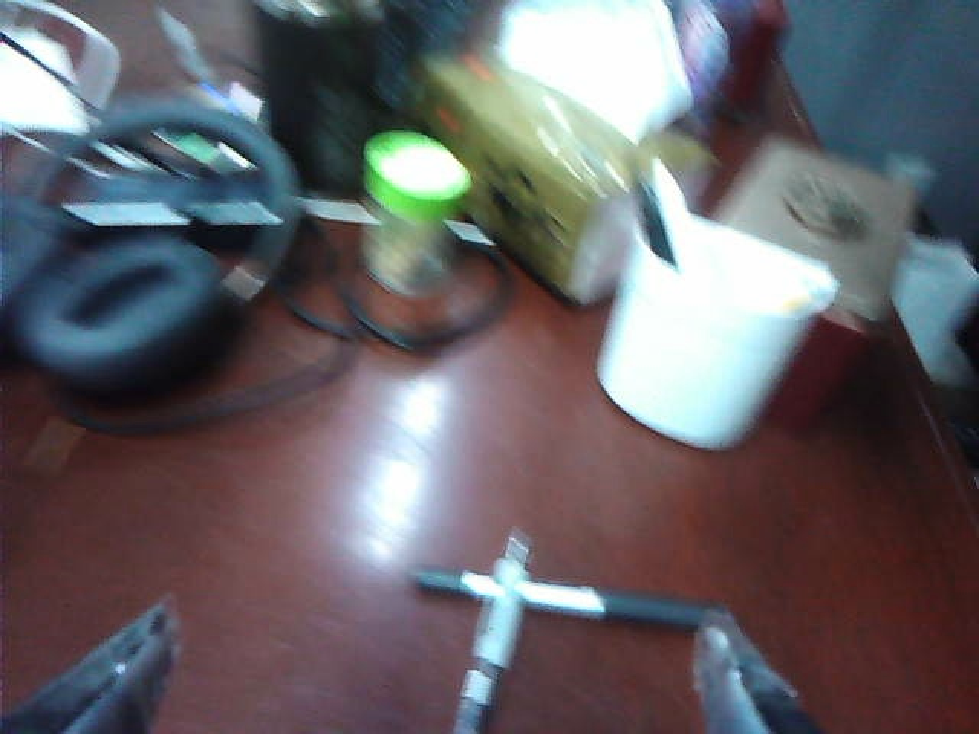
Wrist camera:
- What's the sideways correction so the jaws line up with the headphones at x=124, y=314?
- Left 0.177 m
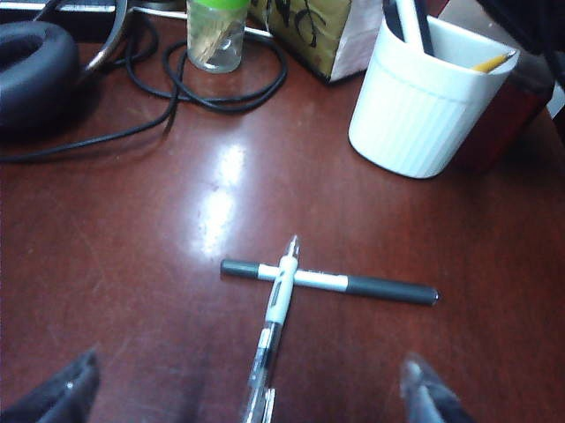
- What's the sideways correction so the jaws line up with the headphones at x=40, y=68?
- Left 0.155 m
